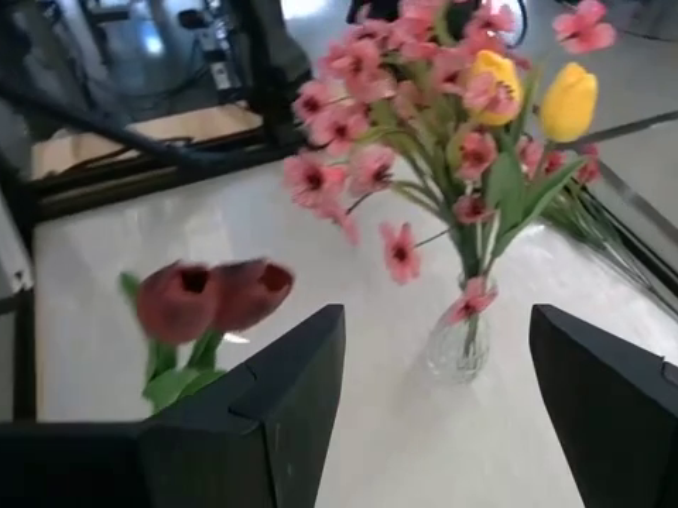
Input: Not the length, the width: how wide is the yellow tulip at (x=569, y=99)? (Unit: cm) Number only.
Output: 3
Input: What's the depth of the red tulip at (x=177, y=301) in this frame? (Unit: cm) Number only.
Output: 18
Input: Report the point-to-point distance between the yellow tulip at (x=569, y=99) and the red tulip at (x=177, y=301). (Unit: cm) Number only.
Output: 25
